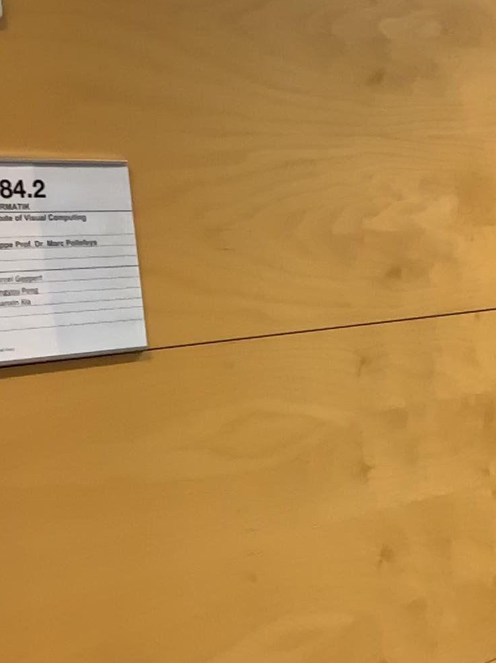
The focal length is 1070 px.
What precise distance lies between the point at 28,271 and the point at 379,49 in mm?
625

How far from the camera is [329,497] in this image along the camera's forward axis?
1366mm

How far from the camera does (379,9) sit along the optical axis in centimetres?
147

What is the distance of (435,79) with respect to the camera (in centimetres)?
153

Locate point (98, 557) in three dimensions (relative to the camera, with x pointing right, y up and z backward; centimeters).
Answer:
(-16, -25, -116)

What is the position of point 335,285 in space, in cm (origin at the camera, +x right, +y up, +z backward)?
(11, 6, -139)

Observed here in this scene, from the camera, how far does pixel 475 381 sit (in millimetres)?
1546

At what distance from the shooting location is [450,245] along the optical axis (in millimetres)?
1527

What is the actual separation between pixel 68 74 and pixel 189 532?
0.53m

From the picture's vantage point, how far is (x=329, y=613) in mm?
1354

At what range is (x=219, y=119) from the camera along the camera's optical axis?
1300 millimetres

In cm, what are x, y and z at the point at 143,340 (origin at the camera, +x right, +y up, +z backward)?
(-12, -1, -121)

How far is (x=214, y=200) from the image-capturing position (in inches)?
50.6

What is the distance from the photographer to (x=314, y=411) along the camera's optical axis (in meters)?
1.36
